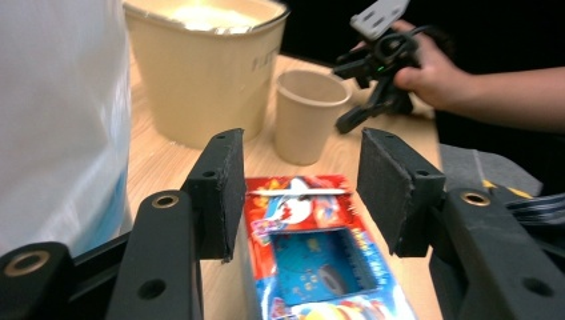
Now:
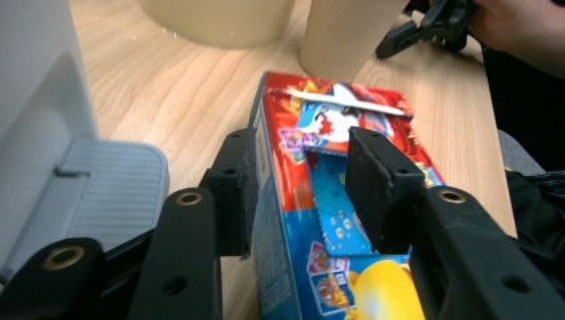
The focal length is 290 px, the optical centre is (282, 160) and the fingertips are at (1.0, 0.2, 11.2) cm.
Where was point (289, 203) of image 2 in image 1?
[259, 273]
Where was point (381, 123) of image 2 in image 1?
[328, 201]
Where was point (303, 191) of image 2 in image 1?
[268, 264]
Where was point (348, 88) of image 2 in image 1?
[302, 180]
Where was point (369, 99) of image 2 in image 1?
[318, 186]
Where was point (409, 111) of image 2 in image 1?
[349, 189]
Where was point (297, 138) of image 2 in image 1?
[265, 226]
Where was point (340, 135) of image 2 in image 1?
[297, 217]
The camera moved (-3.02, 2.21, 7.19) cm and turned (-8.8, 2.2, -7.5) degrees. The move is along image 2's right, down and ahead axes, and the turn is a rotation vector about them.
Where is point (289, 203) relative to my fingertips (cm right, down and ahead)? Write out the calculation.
In image 1: (259, 273)
Lens distortion: small
Corrected for the turn = (259, 273) rotated by (8.8, -2.2, 7.5) degrees = (238, 220)
Shift in x = 238 - 289 = -51 px
Pixels from centre = 238 - 282 = -44 px
Depth = (focal length * move right - pixels from centre * move ahead) / shift = (290 * (-3.02) - (-44) * 7.19) / (-51) = (-875.8 - (-316.36)) / (-51) = -559.44 / (-51) = 11.0 cm
Right of the camera = (x - centre x) * depth / focal length = (289 - 282) * 11.0 / 290 = 0.3 cm
Down from the camera = (y - centre y) * depth / focal length = (203 - 160) * 11.0 / 290 = 1.6 cm
Offset = (right, down, depth) - fingertips = (0.3, 1.6, 11.0) - (1.0, 0.2, 11.2) = (-0.7, 1.4, -0.2) cm
Between the fingers? maybe
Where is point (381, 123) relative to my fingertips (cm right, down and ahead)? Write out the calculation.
In image 1: (328, 201)
Lens distortion: small
Corrected for the turn = (328, 201) rotated by (8.8, -2.2, 7.5) degrees = (313, 161)
Shift in x = 313 - 381 = -68 px
Pixels from centre = 313 - 282 = 31 px
Depth = (focal length * move right - pixels from centre * move ahead) / shift = (290 * (-3.02) - 31 * 7.19) / (-68) = (-875.8 - 222.89) / (-68) = -1098.69 / (-68) = 16.2 cm
Right of the camera = (x - centre x) * depth / focal length = (381 - 282) * 16.2 / 290 = 5.5 cm
Down from the camera = (y - centre y) * depth / focal length = (123 - 160) * 16.2 / 290 = -2.1 cm
Offset = (right, down, depth) - fingertips = (5.5, -2.1, 16.2) - (1.0, 0.2, 11.2) = (4.5, -2.3, 5.0) cm
Between the fingers? no
